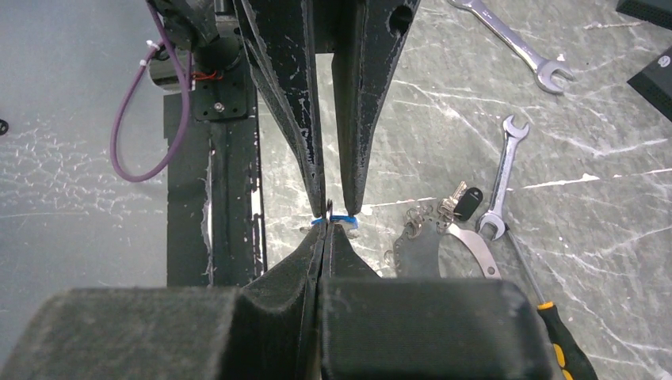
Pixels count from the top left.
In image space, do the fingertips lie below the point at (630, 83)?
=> yes
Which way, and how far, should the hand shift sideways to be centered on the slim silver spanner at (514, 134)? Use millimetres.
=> right by 232 mm
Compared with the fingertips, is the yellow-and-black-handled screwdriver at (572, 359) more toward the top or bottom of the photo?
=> bottom
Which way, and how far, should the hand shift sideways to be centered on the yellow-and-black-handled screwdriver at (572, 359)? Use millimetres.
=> right by 251 mm
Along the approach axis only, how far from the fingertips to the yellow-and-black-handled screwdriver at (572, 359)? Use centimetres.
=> 1.3 cm
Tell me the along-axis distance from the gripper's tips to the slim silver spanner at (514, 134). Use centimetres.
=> 26.3 cm
